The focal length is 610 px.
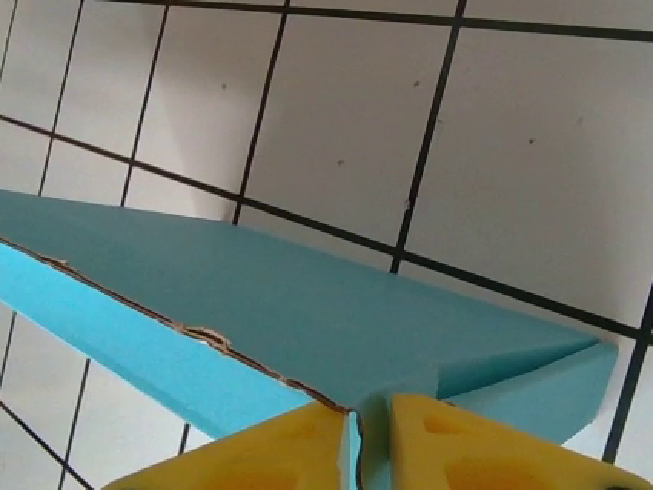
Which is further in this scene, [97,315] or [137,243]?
[137,243]

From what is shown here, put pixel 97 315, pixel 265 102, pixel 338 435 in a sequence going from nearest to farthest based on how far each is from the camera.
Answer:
pixel 338 435 < pixel 97 315 < pixel 265 102

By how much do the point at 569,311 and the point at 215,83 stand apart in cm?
22.1

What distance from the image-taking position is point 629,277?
203mm

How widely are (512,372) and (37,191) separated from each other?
0.397 metres

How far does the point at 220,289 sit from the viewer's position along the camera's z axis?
15.0 centimetres

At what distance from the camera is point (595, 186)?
0.210 metres

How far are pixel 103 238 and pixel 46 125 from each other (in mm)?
297

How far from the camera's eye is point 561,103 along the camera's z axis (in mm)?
218

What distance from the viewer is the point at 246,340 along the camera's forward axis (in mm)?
115

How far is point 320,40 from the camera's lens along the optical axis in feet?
0.950

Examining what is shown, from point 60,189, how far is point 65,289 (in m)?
0.292

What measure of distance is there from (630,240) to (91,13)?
376 mm

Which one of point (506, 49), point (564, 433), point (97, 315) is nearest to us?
point (97, 315)

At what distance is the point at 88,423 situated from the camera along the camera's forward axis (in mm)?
393

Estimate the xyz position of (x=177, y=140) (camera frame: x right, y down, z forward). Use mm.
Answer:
(-86, -61, 351)

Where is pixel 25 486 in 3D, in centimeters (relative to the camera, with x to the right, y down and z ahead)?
(-20.6, 16.5, 43.4)

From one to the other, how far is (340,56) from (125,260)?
6.26 inches

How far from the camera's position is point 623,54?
0.672ft

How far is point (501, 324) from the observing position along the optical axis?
187 millimetres

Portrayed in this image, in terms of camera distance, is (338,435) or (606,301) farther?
(606,301)

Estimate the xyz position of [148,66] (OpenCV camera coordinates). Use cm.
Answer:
(-11.0, -11.0, 37.2)
